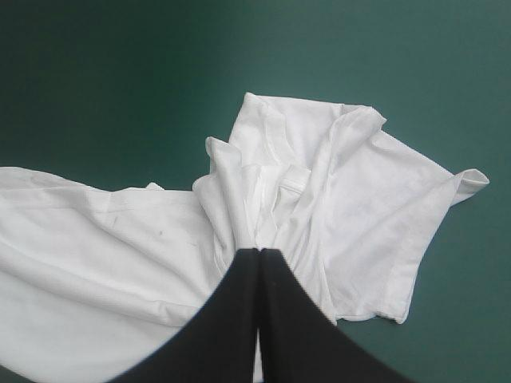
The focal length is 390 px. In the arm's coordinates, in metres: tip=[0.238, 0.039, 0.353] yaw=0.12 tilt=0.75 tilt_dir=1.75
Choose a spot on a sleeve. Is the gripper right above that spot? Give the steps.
Sleeve: at (466, 182)
Where the gripper would land: (268, 315)
Offset right in the picture ≈ 0.195 m
Offset up in the picture ≈ 0.128 m
Picture right, in the arm's axes = (cos(yaw), sin(yaw)) = (cos(0.12), sin(0.12)) = (0.993, 0.120)
Picture up, in the arm's axes = (-sin(yaw), cos(yaw)) = (-0.120, 0.993)
Move = offset right × picture right + offset up × picture up = 0.195 × (0.993, 0.120) + 0.128 × (-0.120, 0.993) = (0.178, 0.151) m
New position = tip + move = (0.238, 0.039) + (0.178, 0.151) = (0.416, 0.190) m
Distance to move = √(0.178² + 0.151²) = 0.233 m
Lined up (within 0.02 m)? 0.233 ≥ 0.02, so no
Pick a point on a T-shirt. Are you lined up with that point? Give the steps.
T-shirt: at (335, 183)
Where the gripper would land: (268, 315)
Offset right in the picture ≈ 0.069 m
Offset up in the picture ≈ 0.131 m
Picture right, in the arm's axes = (cos(yaw), sin(yaw)) = (cos(0.12), sin(0.12)) = (0.993, 0.120)
Picture up, in the arm's axes = (-sin(yaw), cos(yaw)) = (-0.120, 0.993)
Move = offset right × picture right + offset up × picture up = 0.069 × (0.993, 0.120) + 0.131 × (-0.120, 0.993) = (0.053, 0.138) m
New position = tip + move = (0.238, 0.039) + (0.053, 0.138) = (0.291, 0.177) m
Distance to move = √(0.053² + 0.138²) = 0.148 m
Lined up (within 0.02 m)? 0.148 ≥ 0.02, so no
